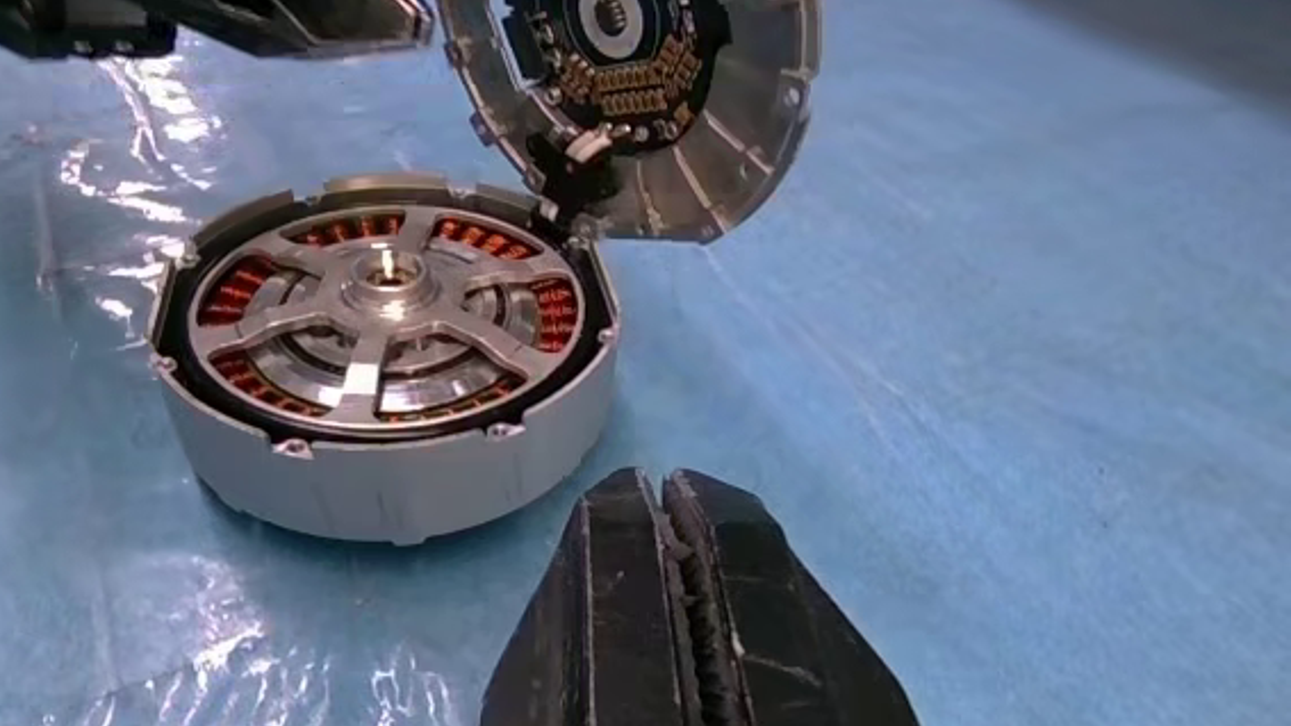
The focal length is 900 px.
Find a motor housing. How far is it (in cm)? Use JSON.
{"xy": [381, 465], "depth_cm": 14.9}
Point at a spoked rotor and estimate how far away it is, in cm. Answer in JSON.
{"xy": [381, 310], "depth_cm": 17.4}
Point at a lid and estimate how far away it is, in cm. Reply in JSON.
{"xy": [618, 37], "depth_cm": 16.9}
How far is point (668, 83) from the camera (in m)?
0.167
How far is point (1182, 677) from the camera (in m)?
0.166
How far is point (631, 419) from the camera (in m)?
0.208
